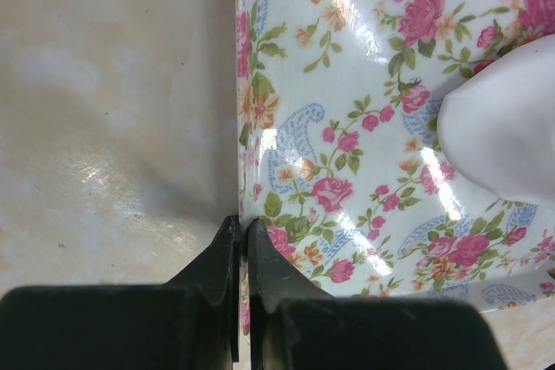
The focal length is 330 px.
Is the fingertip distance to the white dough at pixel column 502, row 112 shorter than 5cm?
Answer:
No
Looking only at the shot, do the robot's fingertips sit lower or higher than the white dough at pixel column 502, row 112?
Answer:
Lower
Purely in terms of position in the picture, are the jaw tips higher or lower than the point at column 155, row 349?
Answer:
Higher
